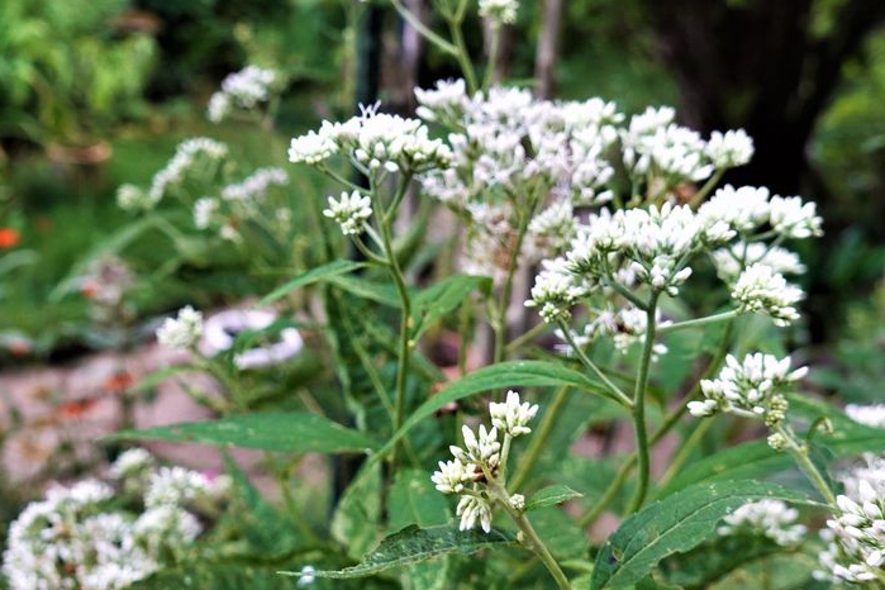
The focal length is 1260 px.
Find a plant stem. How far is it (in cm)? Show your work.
Pixel: (642, 409)
Opposite edges: (637, 509), (655, 290)
Apparent size = sqrt((655 - 637)**2 + (509 - 290)**2) = 220 px
True size ~ 7.3 cm
Depth = focal length * true size / apparent size = 1260 * 7.3 / 220 = 41.8 cm
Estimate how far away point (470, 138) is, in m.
0.489
